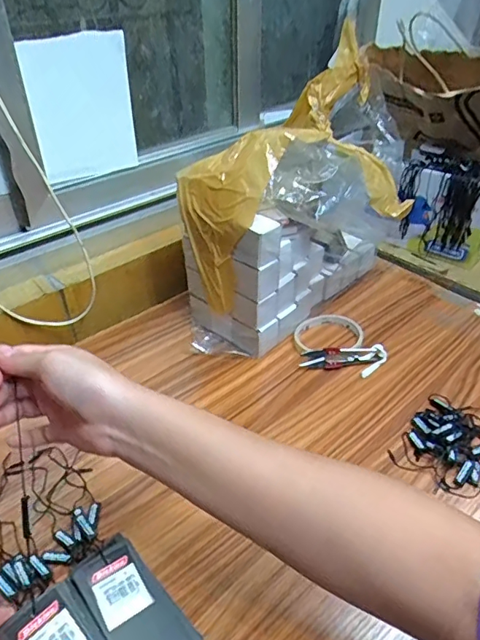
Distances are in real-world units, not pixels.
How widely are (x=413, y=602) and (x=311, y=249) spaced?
462 millimetres

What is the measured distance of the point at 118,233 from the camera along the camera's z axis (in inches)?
29.56

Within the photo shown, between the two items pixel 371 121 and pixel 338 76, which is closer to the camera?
pixel 338 76

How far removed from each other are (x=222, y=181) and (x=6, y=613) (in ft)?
1.397

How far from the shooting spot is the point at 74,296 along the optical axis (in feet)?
2.131

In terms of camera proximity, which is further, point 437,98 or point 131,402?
point 437,98

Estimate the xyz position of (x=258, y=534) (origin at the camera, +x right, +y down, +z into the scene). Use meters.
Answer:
(0.011, 0.131, 0.305)

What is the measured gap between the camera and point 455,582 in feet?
0.888

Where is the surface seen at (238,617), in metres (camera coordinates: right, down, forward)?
(-0.001, 0.234, 0.393)

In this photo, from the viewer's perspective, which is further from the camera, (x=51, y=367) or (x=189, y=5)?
(x=189, y=5)

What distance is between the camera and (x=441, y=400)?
569 millimetres

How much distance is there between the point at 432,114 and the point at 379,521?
0.667 meters

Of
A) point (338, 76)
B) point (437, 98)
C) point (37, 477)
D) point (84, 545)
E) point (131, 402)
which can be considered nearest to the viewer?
point (131, 402)

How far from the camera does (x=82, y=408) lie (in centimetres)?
31.8

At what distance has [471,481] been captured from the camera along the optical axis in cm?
48.4

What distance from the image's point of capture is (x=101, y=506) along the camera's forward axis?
471 millimetres

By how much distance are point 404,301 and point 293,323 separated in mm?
188

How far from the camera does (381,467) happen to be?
507mm

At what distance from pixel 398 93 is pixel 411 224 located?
202mm

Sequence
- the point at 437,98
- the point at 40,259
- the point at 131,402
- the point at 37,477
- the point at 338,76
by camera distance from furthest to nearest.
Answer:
the point at 437,98 > the point at 40,259 > the point at 338,76 > the point at 37,477 > the point at 131,402

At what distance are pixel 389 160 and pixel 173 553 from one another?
552 mm

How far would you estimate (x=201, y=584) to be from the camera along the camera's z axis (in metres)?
0.413

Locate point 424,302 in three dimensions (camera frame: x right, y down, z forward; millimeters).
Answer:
(269, -26, 726)
